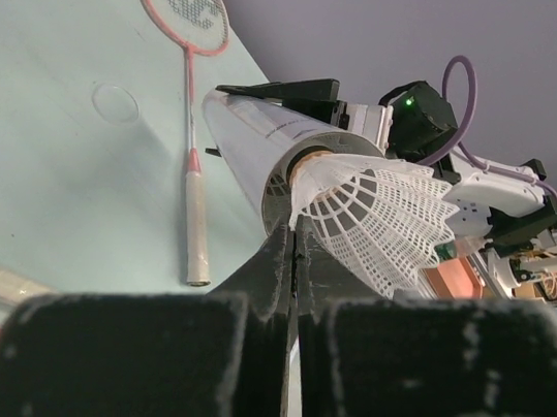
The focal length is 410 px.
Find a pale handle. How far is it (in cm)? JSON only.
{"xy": [196, 225], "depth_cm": 56.5}
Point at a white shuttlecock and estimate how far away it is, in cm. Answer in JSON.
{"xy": [375, 211], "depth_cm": 17.0}
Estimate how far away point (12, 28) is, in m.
0.491
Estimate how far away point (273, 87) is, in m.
0.400
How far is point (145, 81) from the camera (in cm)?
61.8
